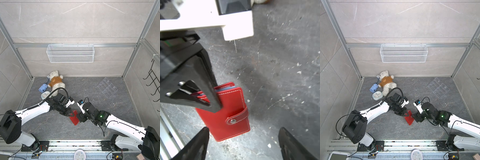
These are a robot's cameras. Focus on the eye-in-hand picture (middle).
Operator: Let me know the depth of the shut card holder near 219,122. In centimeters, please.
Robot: 15.2cm.
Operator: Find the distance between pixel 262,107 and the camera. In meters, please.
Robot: 0.245m.
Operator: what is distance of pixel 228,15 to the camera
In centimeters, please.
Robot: 8.1cm.
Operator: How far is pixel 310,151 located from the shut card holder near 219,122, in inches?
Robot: 8.5in.
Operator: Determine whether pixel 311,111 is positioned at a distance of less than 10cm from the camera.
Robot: No.
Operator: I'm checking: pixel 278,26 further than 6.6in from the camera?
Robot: Yes.
